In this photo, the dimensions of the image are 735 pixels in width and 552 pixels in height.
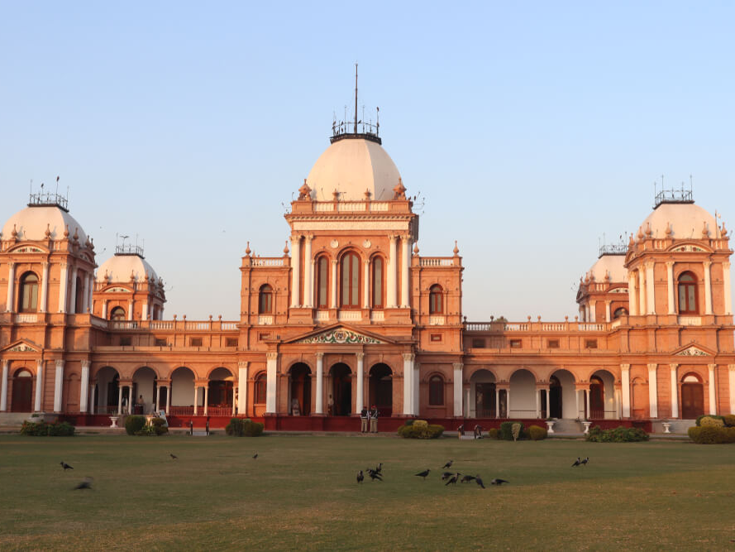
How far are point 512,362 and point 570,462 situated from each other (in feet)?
111

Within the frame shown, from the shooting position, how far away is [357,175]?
62528mm

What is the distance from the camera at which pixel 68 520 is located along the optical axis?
14.3 meters

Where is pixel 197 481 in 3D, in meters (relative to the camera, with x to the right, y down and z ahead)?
(-4.01, 4.82, 20.49)

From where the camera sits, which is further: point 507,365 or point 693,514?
point 507,365

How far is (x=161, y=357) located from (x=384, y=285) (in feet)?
56.0

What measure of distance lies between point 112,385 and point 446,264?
2719cm

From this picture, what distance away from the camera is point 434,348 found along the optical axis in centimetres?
6048

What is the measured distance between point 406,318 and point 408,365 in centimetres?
397

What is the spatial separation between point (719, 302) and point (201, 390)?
123 feet

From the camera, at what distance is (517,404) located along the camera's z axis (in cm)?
6385

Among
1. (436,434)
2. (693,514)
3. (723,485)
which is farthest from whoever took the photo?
(436,434)

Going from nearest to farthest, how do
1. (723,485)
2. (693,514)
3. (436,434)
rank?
(693,514), (723,485), (436,434)

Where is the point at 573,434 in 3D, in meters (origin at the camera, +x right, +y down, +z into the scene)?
(12.09, 9.32, 51.46)

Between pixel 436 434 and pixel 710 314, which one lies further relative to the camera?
pixel 710 314

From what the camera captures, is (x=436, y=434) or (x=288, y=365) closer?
(x=436, y=434)

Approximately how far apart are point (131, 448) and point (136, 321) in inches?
1353

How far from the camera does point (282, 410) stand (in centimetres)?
5727

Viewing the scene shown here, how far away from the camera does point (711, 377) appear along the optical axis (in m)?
58.5

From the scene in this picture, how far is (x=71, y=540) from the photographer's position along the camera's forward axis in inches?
498

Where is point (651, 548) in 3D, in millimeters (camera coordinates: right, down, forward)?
(4025, 3862, 12459)

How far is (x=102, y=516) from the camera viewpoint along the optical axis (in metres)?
14.8

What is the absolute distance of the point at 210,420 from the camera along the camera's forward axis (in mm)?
58726
